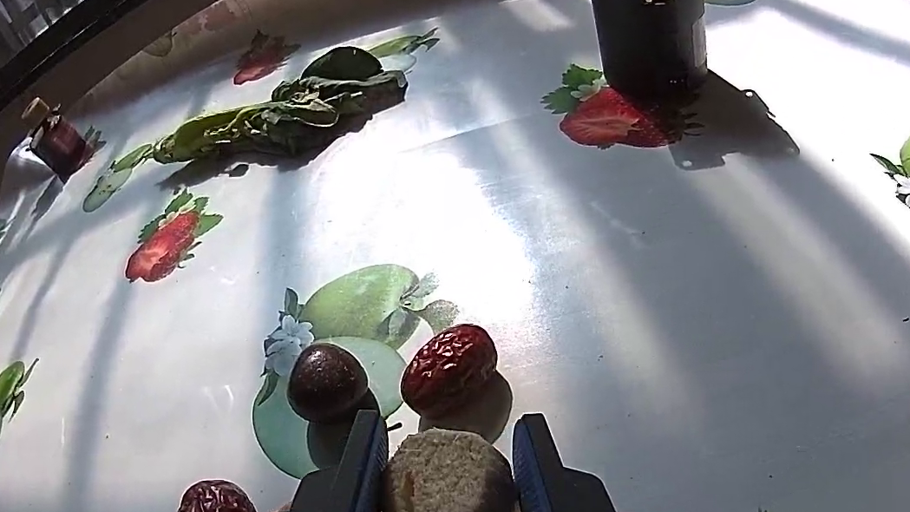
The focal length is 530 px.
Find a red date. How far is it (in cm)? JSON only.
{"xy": [455, 364], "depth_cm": 15.2}
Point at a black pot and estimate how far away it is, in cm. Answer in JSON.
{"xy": [652, 47], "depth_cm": 22.0}
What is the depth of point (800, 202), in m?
0.170
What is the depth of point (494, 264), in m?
0.197
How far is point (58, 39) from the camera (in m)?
1.089
